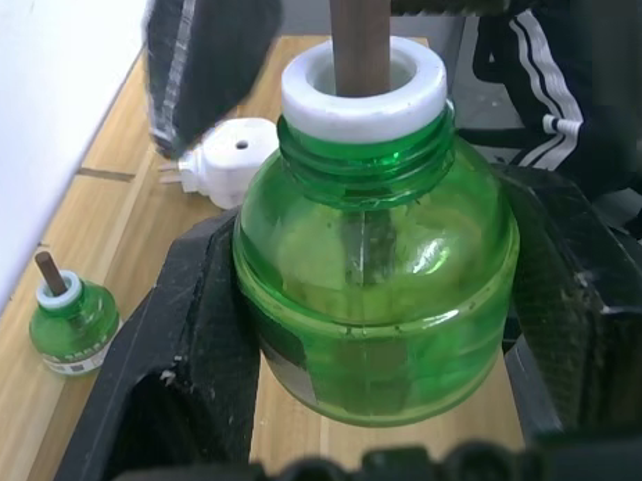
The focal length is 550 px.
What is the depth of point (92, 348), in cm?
27.1
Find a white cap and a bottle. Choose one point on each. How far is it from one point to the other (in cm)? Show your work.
White cap: pixel (386, 117), depth ~ 6.5 cm
Bottle: pixel (376, 240), depth ~ 7.0 cm
Gap in the image plane ~ 1.5 cm
Depth gap = 7.0 - 6.5 = 0.5 cm
Distance = sqrt(gap in the image plane**2 + depth gap**2) = sqrt(1.5**2 + 0.5**2) = 1.6 cm
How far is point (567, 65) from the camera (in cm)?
80.7
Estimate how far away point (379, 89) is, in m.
0.072
